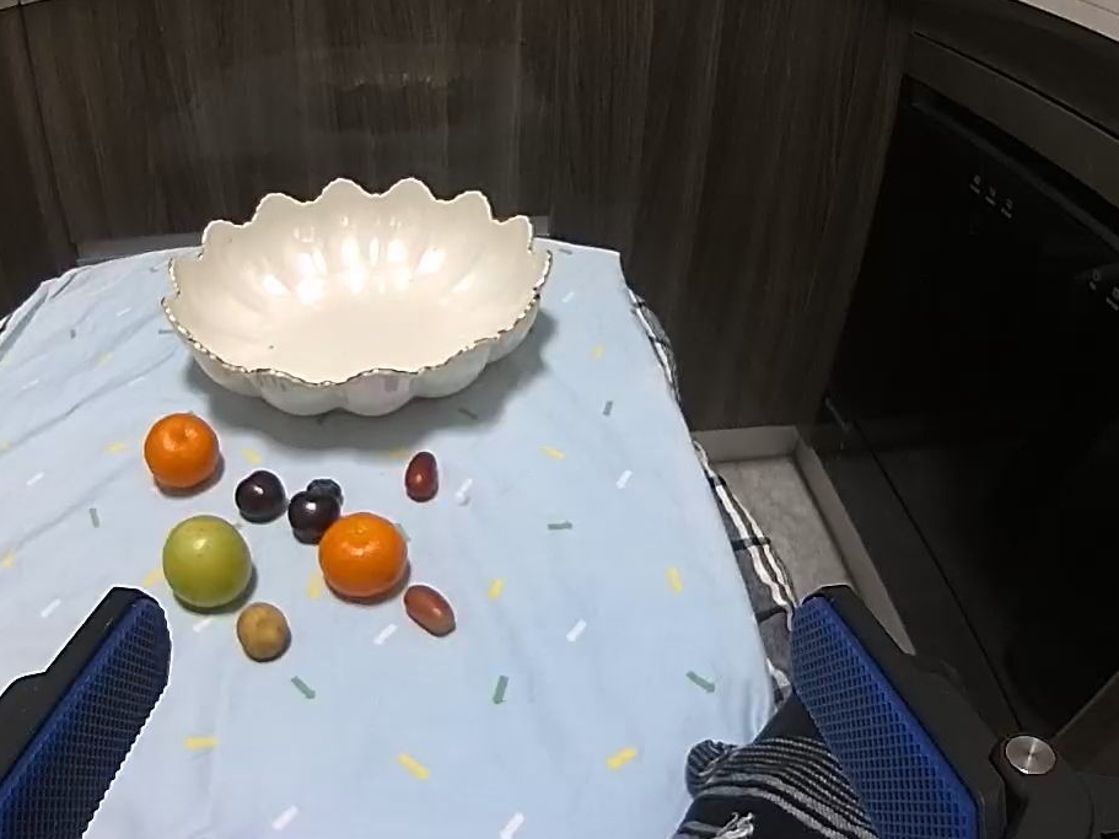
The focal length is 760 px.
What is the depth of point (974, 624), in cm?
63.8
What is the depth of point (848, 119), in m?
0.791
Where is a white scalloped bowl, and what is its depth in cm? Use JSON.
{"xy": [355, 299], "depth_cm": 62.2}
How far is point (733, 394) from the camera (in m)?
1.038
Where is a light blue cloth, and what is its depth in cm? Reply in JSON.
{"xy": [389, 803], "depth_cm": 28.7}
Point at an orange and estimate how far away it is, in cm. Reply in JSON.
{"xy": [361, 554], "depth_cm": 37.2}
